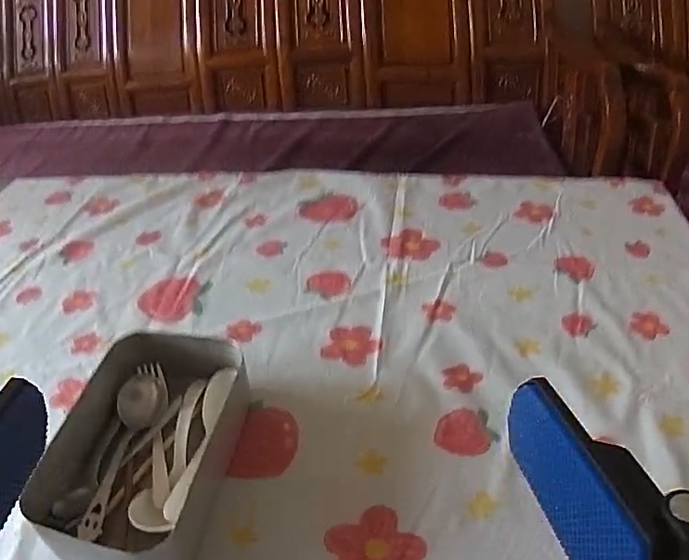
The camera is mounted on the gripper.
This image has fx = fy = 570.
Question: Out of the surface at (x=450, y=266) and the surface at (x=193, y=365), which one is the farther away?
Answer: The farther one is the surface at (x=450, y=266).

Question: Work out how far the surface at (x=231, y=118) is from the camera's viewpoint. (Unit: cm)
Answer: That's 138.6cm.

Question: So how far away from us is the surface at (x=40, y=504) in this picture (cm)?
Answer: Depth: 35.3cm.

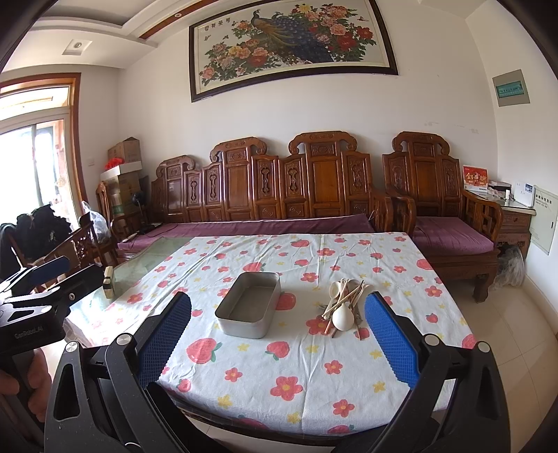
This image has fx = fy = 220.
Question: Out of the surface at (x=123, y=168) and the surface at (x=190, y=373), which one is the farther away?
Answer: The farther one is the surface at (x=123, y=168).

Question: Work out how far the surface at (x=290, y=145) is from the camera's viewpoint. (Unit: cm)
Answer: That's 155.3cm.

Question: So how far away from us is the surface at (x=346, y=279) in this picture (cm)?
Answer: Depth: 57.1cm.

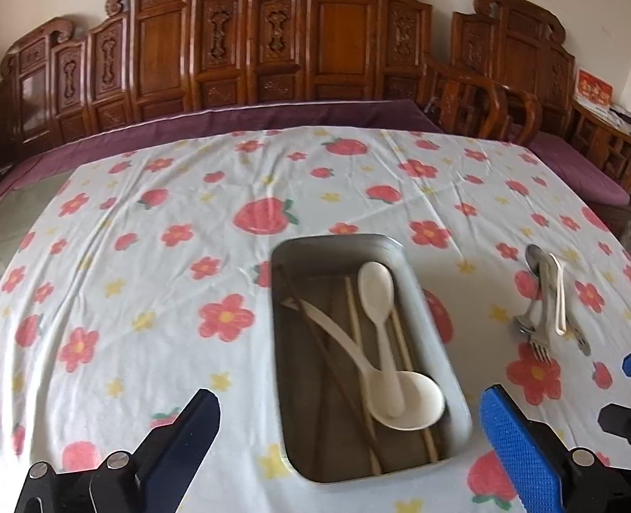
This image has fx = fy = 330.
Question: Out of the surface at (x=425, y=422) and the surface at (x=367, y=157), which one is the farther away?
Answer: The farther one is the surface at (x=367, y=157).

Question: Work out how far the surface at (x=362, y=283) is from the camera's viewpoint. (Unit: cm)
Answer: That's 30.8cm.

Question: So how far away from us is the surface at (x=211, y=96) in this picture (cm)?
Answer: Depth: 112.9cm.

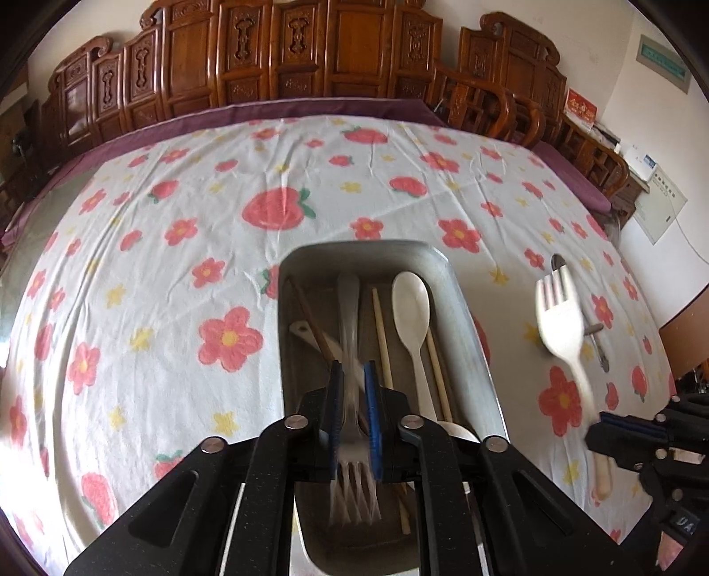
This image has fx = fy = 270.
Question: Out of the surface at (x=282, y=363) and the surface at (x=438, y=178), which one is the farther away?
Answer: The farther one is the surface at (x=438, y=178).

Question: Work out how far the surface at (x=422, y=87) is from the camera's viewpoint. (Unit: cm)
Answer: That's 87.5cm.

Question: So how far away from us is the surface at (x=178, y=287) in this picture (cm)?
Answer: Depth: 21.7cm.

